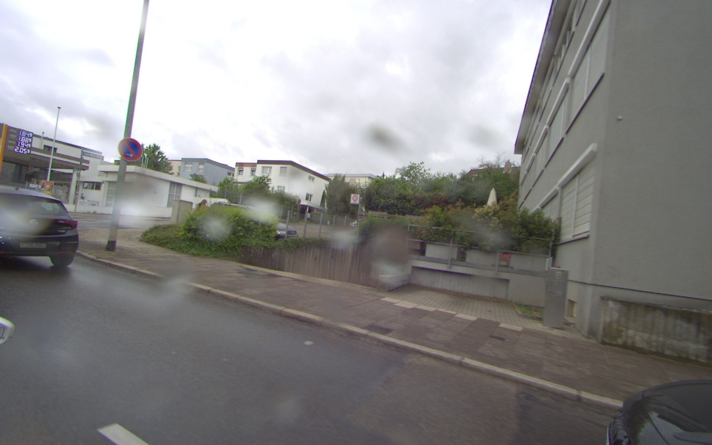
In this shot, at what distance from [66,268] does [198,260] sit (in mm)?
3636

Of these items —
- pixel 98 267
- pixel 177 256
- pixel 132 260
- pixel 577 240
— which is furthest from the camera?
pixel 177 256

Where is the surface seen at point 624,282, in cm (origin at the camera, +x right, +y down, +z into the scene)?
(485, 87, 666)

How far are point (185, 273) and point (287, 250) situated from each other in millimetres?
5846

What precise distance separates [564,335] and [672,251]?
7.50ft

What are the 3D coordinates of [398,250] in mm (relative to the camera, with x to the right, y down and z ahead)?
(2525, 1099, 22651)

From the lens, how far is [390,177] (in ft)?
118

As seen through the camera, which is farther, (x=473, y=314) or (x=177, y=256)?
(x=177, y=256)

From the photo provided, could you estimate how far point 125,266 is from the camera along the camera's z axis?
8.13m

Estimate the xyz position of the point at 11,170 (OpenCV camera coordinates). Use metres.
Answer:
(-40.07, -6.89, 42.33)

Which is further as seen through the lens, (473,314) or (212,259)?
(212,259)

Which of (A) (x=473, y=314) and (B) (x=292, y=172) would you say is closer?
(A) (x=473, y=314)

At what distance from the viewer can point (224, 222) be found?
12628 millimetres

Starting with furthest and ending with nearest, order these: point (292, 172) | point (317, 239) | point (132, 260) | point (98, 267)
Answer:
point (292, 172) > point (317, 239) > point (132, 260) > point (98, 267)

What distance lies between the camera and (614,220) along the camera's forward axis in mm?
6767

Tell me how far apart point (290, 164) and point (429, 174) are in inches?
1106

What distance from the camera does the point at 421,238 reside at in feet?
39.0

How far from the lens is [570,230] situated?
31.1ft

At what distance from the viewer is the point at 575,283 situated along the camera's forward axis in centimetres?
829

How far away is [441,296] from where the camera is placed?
977cm

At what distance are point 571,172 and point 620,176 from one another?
258 centimetres

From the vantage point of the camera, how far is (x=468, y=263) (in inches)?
444

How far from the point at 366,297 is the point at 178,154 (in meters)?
6.66
